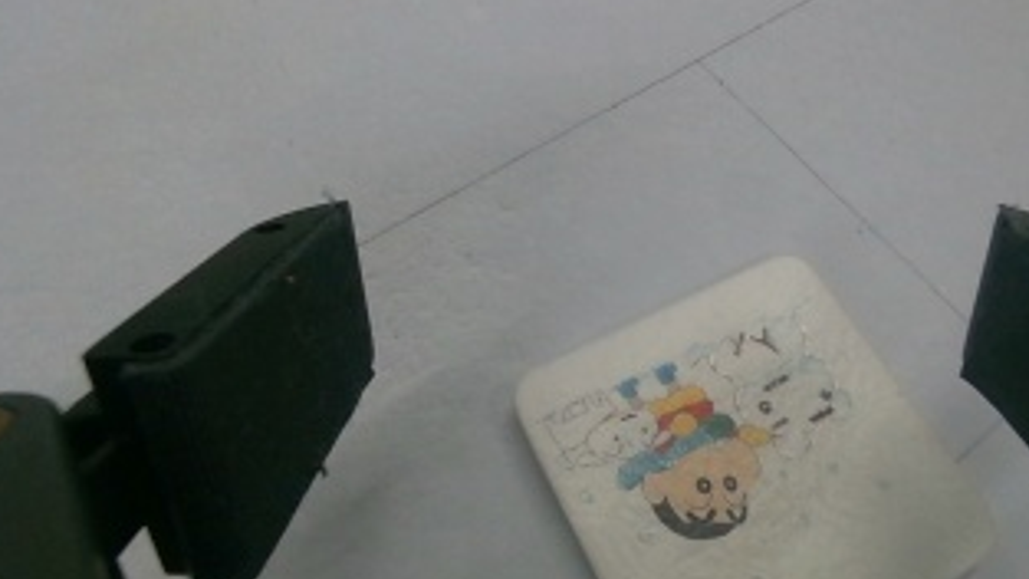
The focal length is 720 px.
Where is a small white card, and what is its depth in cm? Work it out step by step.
Location: (777, 514)
Edge pixels: (592, 565), (909, 406)
Size in the image = sqrt((909 - 592)^2 + (565 - 406)^2) = 355 px
True size: about 5.8 cm
Distance from the camera = focal length * true size / size in the image = 720 * 5.8 / 355 = 11.8 cm
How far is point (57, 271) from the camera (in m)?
0.13
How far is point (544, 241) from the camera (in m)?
0.13
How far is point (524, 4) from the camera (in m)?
0.16
